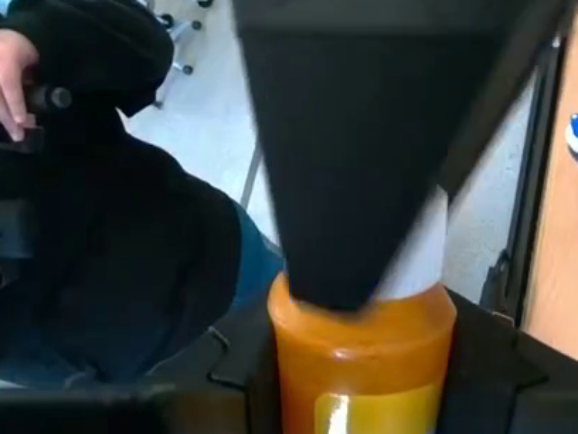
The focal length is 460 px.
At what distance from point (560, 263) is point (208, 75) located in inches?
113.95

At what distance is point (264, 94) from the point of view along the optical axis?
0.176ft

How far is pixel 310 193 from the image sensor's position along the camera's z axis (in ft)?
0.186

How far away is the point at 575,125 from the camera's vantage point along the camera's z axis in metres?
0.343

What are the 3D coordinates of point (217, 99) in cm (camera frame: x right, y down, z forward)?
(-43.7, -71.8, 284.7)

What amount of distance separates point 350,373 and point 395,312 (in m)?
0.011

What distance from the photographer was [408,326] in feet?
0.223

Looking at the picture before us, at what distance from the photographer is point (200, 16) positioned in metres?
3.400

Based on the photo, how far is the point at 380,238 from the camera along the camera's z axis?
0.182 ft

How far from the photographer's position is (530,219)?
1.469ft

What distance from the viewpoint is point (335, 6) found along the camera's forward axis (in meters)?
0.047

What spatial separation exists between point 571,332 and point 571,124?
7.24 inches

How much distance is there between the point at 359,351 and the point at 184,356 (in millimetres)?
25

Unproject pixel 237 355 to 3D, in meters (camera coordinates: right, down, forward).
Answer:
(-0.007, 0.020, 0.067)

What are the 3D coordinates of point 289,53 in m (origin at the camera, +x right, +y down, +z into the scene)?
(0.000, -0.018, 0.050)

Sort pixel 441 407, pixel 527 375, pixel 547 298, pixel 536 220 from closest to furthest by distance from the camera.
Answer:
pixel 527 375, pixel 441 407, pixel 547 298, pixel 536 220

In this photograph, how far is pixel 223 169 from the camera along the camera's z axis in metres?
2.545

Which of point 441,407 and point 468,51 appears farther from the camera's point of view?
point 441,407

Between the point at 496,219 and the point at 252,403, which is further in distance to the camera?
the point at 496,219

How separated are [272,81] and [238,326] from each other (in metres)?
0.042

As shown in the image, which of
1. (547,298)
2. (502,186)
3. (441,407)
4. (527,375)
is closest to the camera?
(527,375)
